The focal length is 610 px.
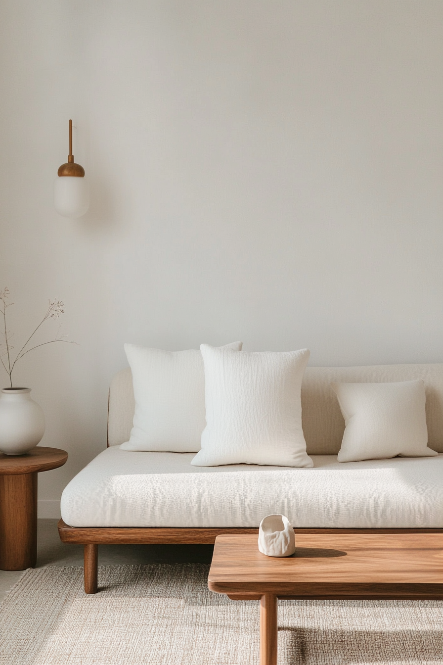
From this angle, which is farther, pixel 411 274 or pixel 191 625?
pixel 411 274

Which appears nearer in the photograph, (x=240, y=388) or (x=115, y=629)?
(x=115, y=629)

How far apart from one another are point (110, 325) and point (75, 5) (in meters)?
1.78

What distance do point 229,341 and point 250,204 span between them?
0.78 m

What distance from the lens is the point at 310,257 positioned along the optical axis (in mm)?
3434

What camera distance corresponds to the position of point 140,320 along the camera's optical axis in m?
3.49

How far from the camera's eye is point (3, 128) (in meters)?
3.46

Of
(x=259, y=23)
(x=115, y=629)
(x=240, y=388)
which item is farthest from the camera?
(x=259, y=23)

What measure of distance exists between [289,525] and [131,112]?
98.7 inches

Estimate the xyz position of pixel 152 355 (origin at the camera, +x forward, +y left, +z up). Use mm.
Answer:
(3035, 341, -111)

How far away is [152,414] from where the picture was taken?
2.96 metres

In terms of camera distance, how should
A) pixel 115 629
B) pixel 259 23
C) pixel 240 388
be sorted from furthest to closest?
pixel 259 23, pixel 240 388, pixel 115 629

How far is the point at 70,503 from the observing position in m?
2.43

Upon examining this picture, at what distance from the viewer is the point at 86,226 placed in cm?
349

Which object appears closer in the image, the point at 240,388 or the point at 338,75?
the point at 240,388

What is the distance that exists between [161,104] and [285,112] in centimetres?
69

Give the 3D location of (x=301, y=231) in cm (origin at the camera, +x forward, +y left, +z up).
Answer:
(343, -45, 57)

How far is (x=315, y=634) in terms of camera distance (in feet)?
7.11

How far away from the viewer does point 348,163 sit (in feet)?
11.1

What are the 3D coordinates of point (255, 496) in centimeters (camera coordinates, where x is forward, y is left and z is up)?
(242, -14, -65)

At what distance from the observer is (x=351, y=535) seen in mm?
2041

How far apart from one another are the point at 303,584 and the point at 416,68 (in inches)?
112

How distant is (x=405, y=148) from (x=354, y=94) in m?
0.41
